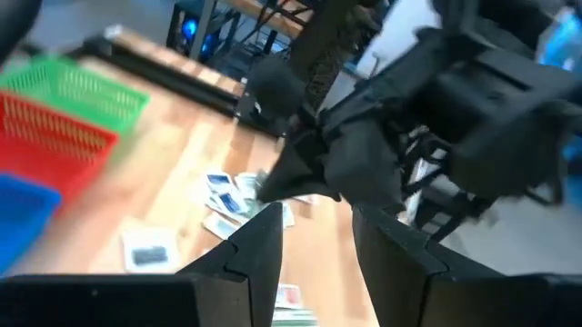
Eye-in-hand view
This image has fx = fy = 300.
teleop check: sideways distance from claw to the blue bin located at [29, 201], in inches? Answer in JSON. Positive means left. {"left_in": 10.5}
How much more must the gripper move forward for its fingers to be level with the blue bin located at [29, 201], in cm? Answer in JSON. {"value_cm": 15.7}
